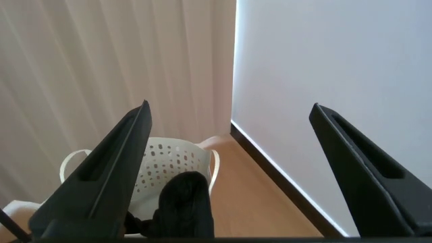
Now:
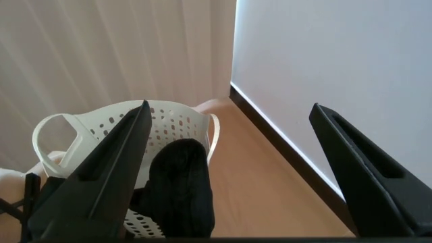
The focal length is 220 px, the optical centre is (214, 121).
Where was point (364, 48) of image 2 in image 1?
[337, 96]
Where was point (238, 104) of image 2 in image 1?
[238, 141]
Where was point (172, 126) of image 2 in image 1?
[177, 161]
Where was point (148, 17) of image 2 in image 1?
[160, 67]
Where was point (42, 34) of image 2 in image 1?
[73, 83]
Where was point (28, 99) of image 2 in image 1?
[53, 136]
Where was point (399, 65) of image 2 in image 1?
[364, 110]
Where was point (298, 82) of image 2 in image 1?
[288, 121]
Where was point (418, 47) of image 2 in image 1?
[375, 98]
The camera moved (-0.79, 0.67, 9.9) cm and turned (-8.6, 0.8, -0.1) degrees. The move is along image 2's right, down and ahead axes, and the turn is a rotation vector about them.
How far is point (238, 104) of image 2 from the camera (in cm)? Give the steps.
Same point in image 1: (238, 141)
Lens distortion: small
With the camera's turn undone = (238, 141) rotated by (8.6, -0.8, 0.1) degrees = (235, 108)
Parallax in y = 108 - 104 = 4 px, too small to triangulate
Estimated depth ~ 110.3 cm
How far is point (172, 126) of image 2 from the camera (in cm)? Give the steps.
Same point in image 1: (177, 161)
Lens distortion: small
With the camera's turn undone = (177, 161) rotated by (8.6, -0.8, 0.1) degrees = (174, 128)
Parallax in x = 174 - 172 = 2 px, too small to triangulate
Estimated depth ~ 74.7 cm
